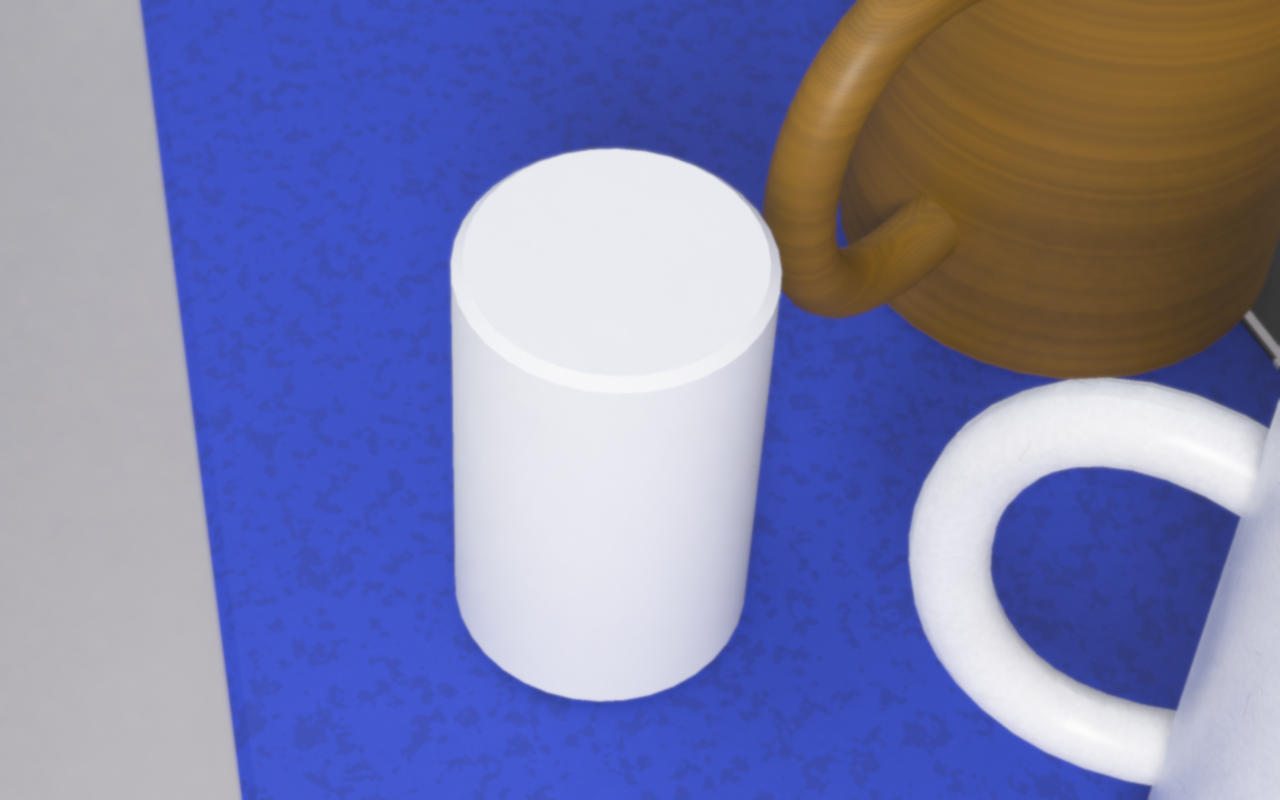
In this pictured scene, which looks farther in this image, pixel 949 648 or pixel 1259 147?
pixel 1259 147

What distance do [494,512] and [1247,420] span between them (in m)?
0.101

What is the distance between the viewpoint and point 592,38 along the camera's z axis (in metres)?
0.477

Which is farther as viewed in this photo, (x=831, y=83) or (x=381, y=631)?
(x=381, y=631)

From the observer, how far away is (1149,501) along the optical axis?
419 millimetres

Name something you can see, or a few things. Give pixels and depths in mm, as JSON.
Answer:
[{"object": "cylinder", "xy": [608, 418], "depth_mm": 345}]

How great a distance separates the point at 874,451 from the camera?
0.423m

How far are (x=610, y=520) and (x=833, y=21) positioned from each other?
14.9cm

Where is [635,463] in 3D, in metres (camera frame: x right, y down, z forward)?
(-0.001, 0.008, 0.352)

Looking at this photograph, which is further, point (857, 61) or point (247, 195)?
point (247, 195)

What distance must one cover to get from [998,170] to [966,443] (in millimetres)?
84

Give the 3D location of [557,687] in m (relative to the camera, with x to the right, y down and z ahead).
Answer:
(-0.011, 0.039, 0.390)

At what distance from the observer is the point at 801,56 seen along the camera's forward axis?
1.563 ft

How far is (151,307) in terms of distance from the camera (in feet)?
4.262

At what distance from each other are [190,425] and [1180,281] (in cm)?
88.2

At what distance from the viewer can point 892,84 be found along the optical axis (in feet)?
1.355

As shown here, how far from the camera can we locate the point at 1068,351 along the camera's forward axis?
1.403 feet

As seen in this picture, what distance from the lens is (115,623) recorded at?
1188 millimetres
